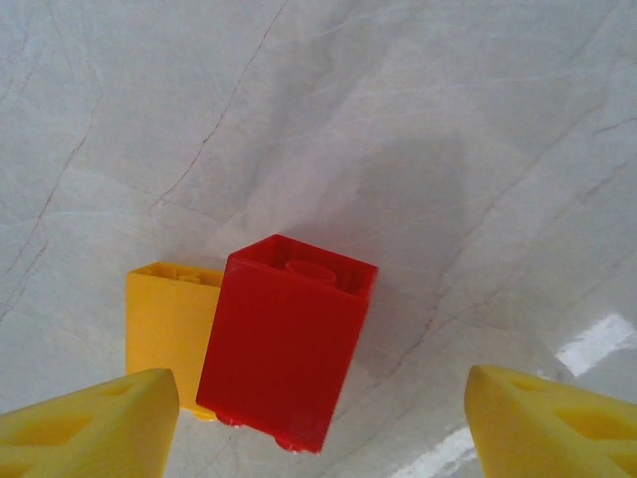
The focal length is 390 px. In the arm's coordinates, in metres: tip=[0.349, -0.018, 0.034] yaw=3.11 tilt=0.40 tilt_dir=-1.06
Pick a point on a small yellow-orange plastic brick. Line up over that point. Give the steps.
Small yellow-orange plastic brick: at (164, 314)
Spot straight below the gripper: (320, 387)
Error right in the picture ≈ -0.045 m
Error up in the picture ≈ 0.014 m
Picture right, in the arm's axes = (cos(yaw), sin(yaw)) = (cos(3.11), sin(3.11)) = (-1.000, 0.032)
Picture up, in the arm's axes = (-sin(yaw), cos(yaw)) = (-0.032, -1.000)
Move = error right × picture right + error up × picture up = -0.045 × (-1.000, 0.032) + 0.014 × (-0.032, -1.000) = (0.045, -0.015) m
Goal = tip + move = (0.349, -0.018) + (0.045, -0.015) = (0.394, -0.033) m
Distance to move = √(0.045² + (-0.015)²) = 0.047 m
Already lined up (within 0.02 m)? 0.047 ≥ 0.02, so no
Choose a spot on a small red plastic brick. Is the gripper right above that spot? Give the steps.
Small red plastic brick: at (288, 349)
Spot straight below the gripper: (320, 387)
Error right in the picture ≈ -0.004 m
Error up in the picture ≈ 0.014 m
Picture right, in the arm's axes = (cos(yaw), sin(yaw)) = (cos(3.11), sin(3.11)) = (-1.000, 0.032)
Picture up, in the arm's axes = (-sin(yaw), cos(yaw)) = (-0.032, -1.000)
Move = error right × picture right + error up × picture up = -0.004 × (-1.000, 0.032) + 0.014 × (-0.032, -1.000) = (0.004, -0.014) m
Goal = tip + move = (0.349, -0.018) + (0.004, -0.014) = (0.353, -0.032) m
Distance to move = √(0.004² + (-0.014)²) = 0.015 m
Lined up (within 0.02 m)? 0.015 < 0.02, so yes
